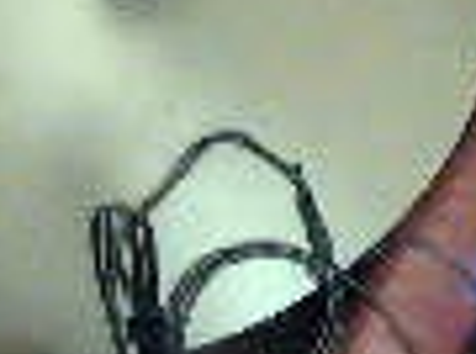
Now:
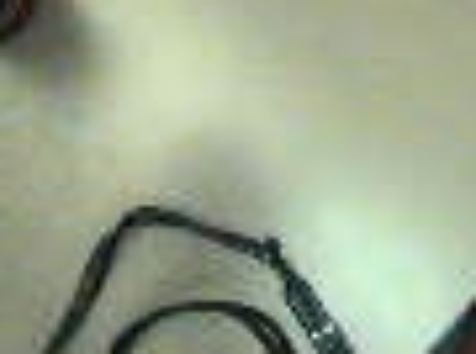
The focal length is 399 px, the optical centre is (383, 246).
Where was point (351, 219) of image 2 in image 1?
[340, 162]
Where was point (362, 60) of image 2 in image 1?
[361, 72]
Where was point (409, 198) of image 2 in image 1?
[372, 156]
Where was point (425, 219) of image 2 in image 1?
[378, 170]
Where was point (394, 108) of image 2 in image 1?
[373, 103]
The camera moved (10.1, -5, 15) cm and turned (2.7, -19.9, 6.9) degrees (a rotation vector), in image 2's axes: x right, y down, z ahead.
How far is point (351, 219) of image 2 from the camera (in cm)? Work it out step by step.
Same point in image 1: (340, 162)
Lens distortion: small
Without the rotation = (340, 162) rotated by (-2.7, 19.9, -6.9) degrees = (471, 178)
Shift in x = 471 - 351 = 120 px
Pixels from centre = 471 - 383 = 88 px
Depth = (focal length × move right - pixels from centre × move ahead) / shift = (399 × 10.1 - 88 × 15) / 120 = (4029.9 - 1320) / 120 = 2709.9 / 120 = 22.6 cm
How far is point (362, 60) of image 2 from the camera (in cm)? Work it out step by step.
Same point in image 1: (361, 72)
Lens distortion: too large to triangulate
Estimated depth ≈ 21.8 cm
